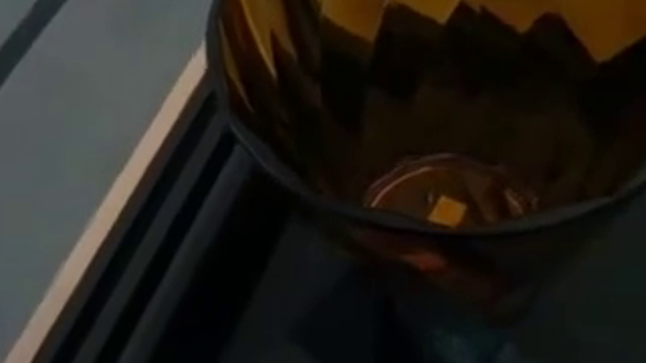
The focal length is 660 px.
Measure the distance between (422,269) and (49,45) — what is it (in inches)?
57.35

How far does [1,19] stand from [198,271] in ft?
4.769

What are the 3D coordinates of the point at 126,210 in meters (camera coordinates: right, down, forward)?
(-0.064, 0.010, 0.214)

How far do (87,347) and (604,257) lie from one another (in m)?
0.152

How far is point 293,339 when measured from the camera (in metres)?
0.191

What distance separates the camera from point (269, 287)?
0.199m

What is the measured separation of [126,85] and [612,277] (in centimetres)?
126.0

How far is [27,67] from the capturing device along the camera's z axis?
137.5cm

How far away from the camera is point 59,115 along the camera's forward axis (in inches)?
51.63

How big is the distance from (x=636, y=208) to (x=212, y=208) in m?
0.127

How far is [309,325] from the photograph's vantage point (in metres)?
0.192

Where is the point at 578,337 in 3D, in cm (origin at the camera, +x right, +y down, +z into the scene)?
(7.0, 4.3, 17.8)

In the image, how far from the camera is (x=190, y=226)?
20.6 cm

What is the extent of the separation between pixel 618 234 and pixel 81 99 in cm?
128.4

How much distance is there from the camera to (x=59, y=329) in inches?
7.79

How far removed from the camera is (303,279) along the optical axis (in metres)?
0.199

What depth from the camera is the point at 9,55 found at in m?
1.395

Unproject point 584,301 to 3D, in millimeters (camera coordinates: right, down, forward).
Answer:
(73, 34, 182)
